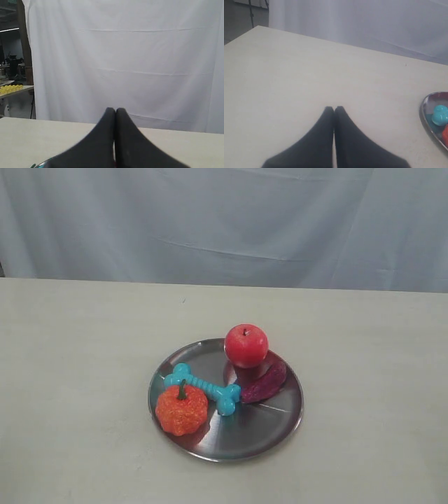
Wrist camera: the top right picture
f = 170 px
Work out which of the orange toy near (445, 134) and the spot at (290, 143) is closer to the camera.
Looks like the spot at (290, 143).
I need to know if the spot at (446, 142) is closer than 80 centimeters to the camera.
yes
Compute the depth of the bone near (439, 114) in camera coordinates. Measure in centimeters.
I'd estimate 36.9 centimeters.
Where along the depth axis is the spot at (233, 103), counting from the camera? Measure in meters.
It's about 0.348 meters away.
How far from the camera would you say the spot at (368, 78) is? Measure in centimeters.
Depth: 49.8 centimeters.
